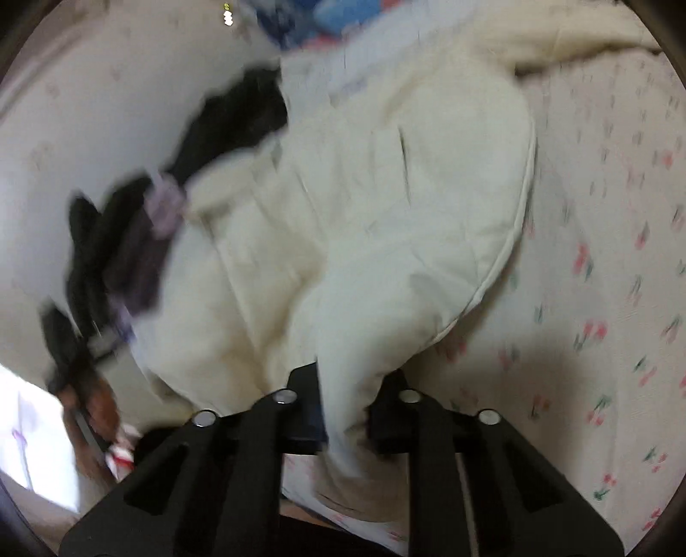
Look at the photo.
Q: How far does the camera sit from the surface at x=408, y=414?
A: roughly 3 inches
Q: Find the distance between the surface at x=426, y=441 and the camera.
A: roughly 2 inches
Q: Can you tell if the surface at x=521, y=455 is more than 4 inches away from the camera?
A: no
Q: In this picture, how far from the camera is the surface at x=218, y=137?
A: roughly 26 inches
